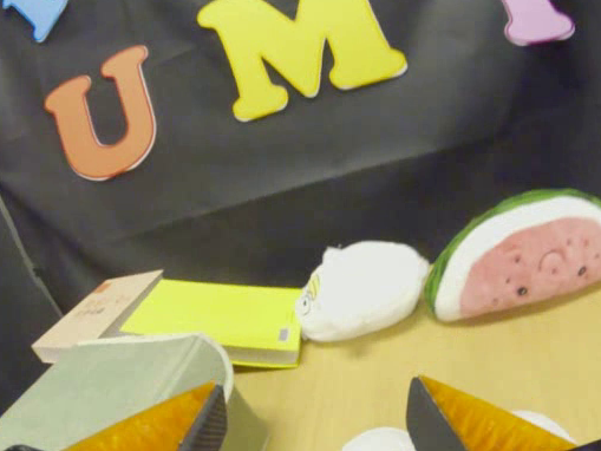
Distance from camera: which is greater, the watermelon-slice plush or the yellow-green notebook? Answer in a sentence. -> Checking the watermelon-slice plush against the yellow-green notebook, the farther from the camera turns out to be the yellow-green notebook.
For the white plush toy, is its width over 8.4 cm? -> yes
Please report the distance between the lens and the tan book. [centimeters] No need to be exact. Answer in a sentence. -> The tan book has a depth from the camera of 52 cm.
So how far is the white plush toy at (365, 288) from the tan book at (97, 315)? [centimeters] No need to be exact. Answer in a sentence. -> The segment joining the white plush toy and the tan book has a length of 42 cm.
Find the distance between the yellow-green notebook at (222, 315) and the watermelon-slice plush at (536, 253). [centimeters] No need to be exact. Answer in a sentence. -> As the crow flies, the yellow-green notebook to the watermelon-slice plush is 43 cm.
